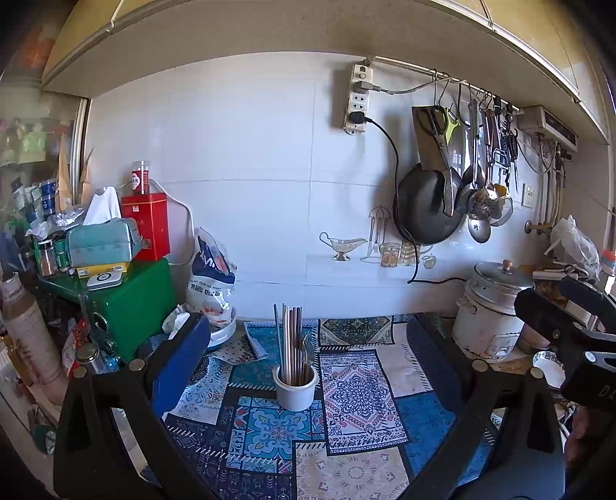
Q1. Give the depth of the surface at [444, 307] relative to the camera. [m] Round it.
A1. 0.72 m

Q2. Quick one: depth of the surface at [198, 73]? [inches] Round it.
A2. 20 in

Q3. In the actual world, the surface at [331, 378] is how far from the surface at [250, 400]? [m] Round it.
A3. 0.21 m

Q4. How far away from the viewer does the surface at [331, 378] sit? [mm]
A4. 539 mm

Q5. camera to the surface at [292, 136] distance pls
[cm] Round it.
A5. 57 cm

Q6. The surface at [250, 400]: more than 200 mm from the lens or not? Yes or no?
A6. Yes

